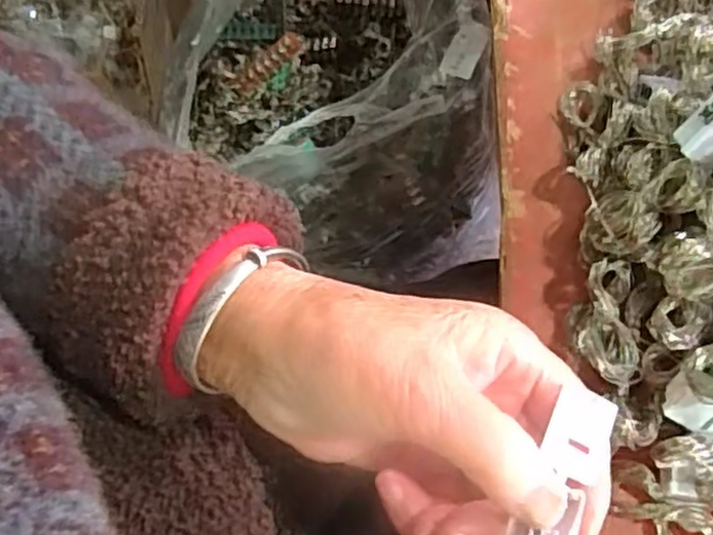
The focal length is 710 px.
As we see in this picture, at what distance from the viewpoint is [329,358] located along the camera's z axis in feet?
0.725

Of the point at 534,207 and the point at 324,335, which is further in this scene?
the point at 534,207

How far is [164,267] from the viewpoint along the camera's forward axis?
238 mm

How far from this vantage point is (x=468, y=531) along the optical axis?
0.737 ft

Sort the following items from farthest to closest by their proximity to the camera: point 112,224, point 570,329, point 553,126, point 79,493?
1. point 553,126
2. point 570,329
3. point 112,224
4. point 79,493

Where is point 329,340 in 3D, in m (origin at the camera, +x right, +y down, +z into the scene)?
(-0.007, 0.021, 0.223)

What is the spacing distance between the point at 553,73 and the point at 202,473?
0.801 ft

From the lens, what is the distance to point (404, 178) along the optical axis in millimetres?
701

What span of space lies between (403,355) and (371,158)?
1.541ft

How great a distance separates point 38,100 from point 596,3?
275mm

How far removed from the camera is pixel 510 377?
0.238m

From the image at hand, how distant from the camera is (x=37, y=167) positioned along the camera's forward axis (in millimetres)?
263

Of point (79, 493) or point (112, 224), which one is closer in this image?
point (79, 493)

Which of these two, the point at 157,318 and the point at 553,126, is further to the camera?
the point at 553,126

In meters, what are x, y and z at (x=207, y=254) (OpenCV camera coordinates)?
(-0.048, -0.006, 0.246)

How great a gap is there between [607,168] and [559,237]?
0.038m

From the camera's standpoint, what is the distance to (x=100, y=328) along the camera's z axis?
0.249 m

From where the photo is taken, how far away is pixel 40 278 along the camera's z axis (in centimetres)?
26.1

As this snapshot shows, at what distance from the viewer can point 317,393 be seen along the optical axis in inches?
8.96

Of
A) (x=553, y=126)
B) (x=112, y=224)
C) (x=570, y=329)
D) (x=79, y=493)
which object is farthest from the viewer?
(x=553, y=126)

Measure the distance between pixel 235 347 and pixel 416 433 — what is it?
0.068 metres

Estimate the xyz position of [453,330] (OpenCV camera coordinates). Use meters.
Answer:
(0.032, 0.019, 0.232)

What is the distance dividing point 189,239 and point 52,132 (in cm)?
7.4
